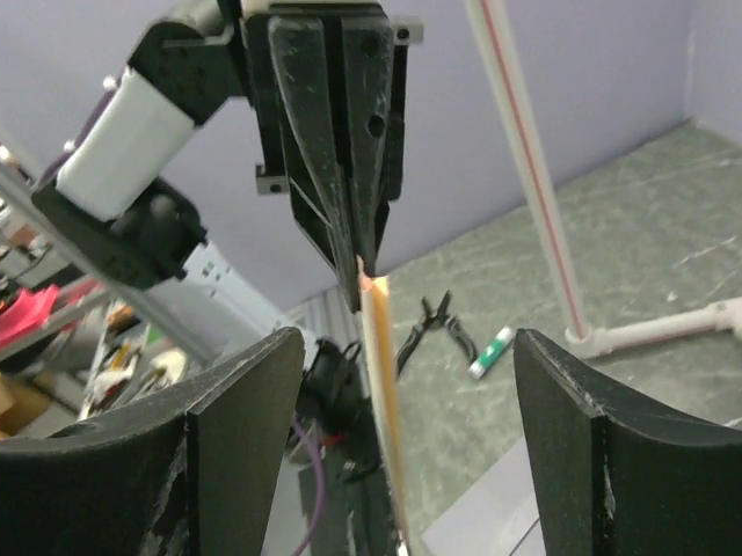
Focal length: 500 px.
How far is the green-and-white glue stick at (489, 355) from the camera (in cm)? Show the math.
Real size ≈ 8.6 cm
Edge pixels: (472, 376), (511, 330)
Apparent size = √((511 - 472)² + (376 - 330)²) = 60 px
Depth = focal length · real size / apparent size = 500 · 8.6 / 60 = 71.7 cm
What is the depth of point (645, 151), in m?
0.90
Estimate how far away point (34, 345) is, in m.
1.37
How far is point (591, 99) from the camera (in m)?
0.86
